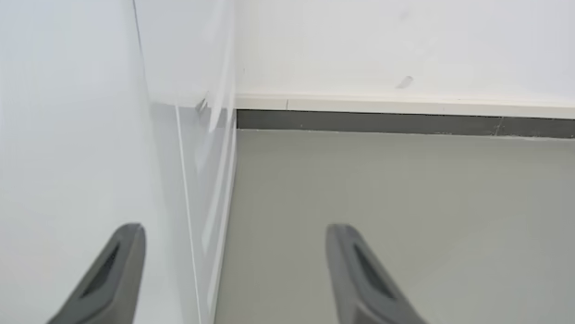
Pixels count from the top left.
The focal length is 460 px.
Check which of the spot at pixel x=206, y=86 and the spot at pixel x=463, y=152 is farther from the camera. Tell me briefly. The spot at pixel x=463, y=152 is the more distant one.
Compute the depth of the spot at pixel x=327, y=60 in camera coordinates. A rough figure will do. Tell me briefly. About 860mm from the camera.
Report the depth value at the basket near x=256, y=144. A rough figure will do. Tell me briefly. I don't see any basket in this image.
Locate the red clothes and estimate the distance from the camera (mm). I can't see the red clothes here.
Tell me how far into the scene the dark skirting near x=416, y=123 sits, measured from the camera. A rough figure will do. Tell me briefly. It's about 921mm away.
